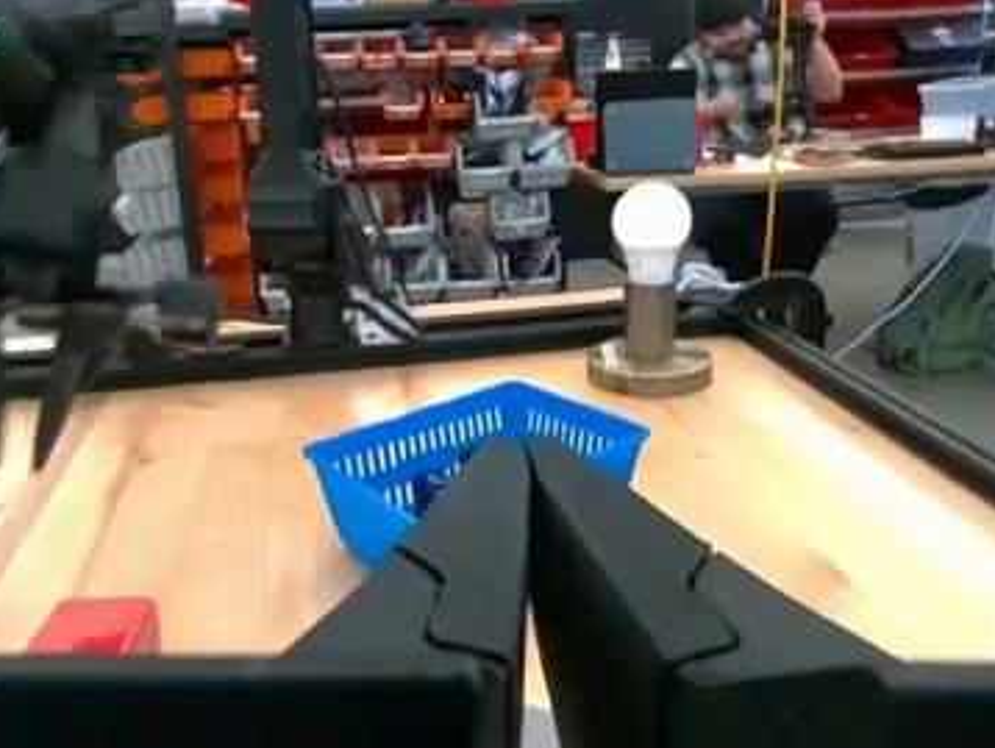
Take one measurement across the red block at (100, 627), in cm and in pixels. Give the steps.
Actual size ~ 4.7 cm
Edge pixels: (43, 627), (157, 627)
Size in pixels = 157 - 43 = 114 px
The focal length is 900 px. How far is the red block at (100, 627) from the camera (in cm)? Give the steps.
Distance from the camera = focal length * actual size / size in pixels = 900 * 4.7 / 114 = 37.1 cm
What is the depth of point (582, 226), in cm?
250.7
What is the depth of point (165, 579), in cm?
46.0
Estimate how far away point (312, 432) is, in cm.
63.3
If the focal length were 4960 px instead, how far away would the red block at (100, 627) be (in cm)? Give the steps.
Distance from the camera = focal length * actual size / size in pixels = 4960 * 4.7 / 114 = 204.5 cm
